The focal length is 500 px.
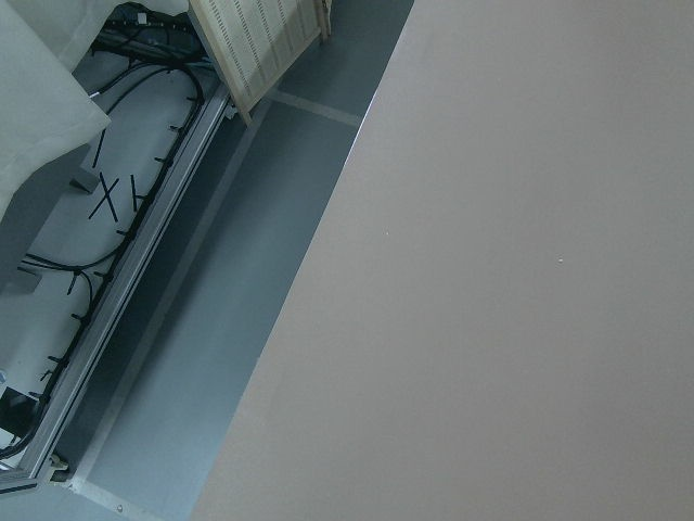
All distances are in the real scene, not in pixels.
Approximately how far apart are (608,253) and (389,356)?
0.742 ft

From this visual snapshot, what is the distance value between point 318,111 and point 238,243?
464 millimetres

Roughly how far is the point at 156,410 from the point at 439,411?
1.040 m

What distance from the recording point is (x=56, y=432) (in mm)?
1168

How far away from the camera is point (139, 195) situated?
4.258 feet

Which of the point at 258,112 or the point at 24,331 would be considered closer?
the point at 24,331

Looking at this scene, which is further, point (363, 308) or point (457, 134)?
point (457, 134)

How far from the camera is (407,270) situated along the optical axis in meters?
0.481

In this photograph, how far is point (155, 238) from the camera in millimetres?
1275

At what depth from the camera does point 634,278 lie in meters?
0.462

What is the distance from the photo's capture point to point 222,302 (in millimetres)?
1349

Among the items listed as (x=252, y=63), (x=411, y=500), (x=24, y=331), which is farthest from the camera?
(x=252, y=63)

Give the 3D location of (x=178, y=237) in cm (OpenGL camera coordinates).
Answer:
(-47.3, 7.3, -141.2)

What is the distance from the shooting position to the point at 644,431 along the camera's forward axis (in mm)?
424

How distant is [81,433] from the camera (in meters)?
1.277

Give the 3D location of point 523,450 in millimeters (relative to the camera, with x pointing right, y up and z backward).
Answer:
(149, -159, -428)

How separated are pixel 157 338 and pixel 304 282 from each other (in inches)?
38.67

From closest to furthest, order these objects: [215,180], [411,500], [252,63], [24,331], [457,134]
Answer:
1. [411,500]
2. [457,134]
3. [24,331]
4. [252,63]
5. [215,180]

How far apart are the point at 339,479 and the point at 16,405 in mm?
1076

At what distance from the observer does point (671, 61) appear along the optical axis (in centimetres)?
52.2

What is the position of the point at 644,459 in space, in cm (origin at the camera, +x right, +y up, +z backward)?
(24.7, -16.3, -41.8)

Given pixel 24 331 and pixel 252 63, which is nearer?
pixel 24 331

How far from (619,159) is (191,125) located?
44.40 inches
